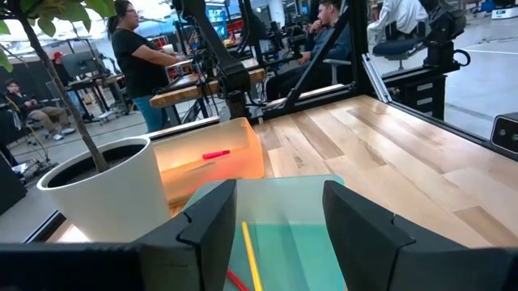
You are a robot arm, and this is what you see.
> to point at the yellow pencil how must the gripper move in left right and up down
Left 0.031 meters, down 0.161 meters
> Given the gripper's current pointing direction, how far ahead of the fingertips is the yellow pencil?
Approximately 0.191 meters
